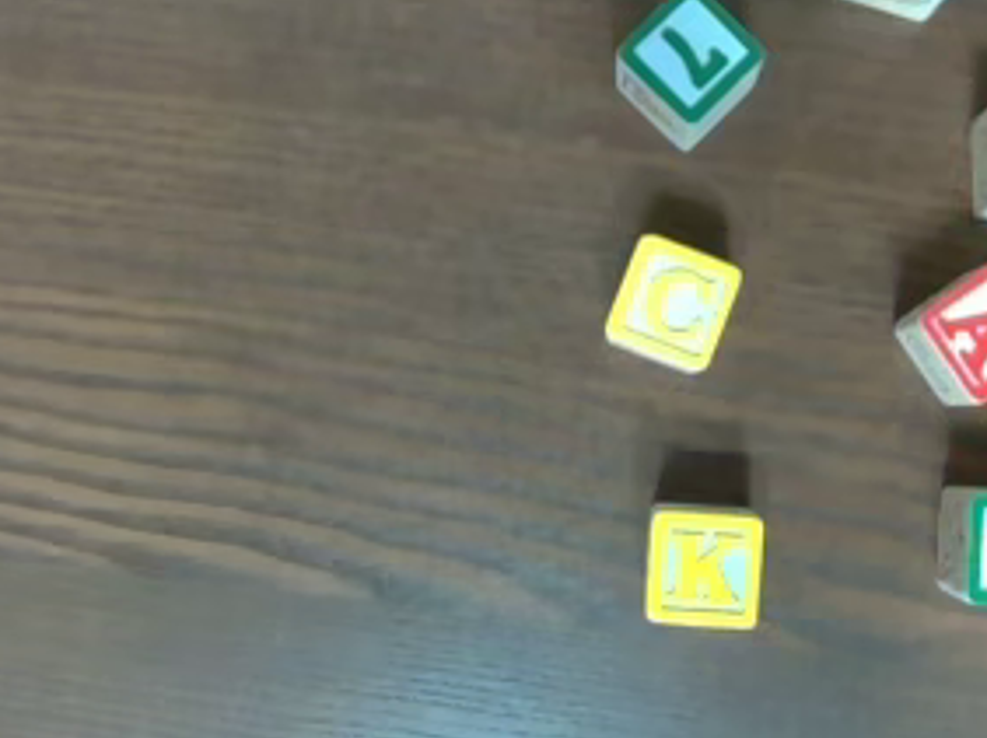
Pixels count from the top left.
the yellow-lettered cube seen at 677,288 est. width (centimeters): 2.8
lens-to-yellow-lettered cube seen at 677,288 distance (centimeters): 30.7
